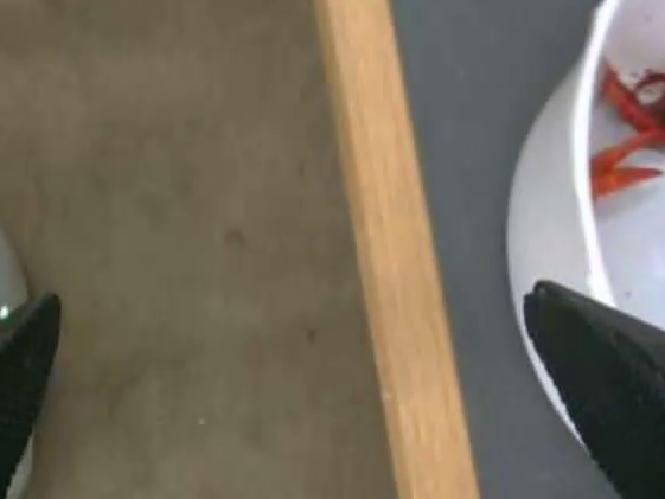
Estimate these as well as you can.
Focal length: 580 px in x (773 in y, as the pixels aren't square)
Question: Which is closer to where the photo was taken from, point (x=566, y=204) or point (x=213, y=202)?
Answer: point (x=566, y=204)

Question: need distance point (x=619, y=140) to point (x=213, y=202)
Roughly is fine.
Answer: 81 centimeters

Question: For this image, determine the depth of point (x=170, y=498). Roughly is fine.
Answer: 97 centimeters

